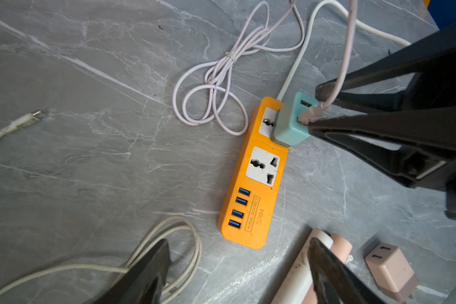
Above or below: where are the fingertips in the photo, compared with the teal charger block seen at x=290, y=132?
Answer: below
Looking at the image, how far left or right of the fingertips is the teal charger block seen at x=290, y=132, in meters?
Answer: right: 0.050
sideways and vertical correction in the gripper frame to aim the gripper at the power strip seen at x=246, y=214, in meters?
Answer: right: 0.006 / down: 0.047
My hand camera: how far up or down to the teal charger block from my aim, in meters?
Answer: up: 0.026
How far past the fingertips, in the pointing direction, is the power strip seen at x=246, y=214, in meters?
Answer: 0.068
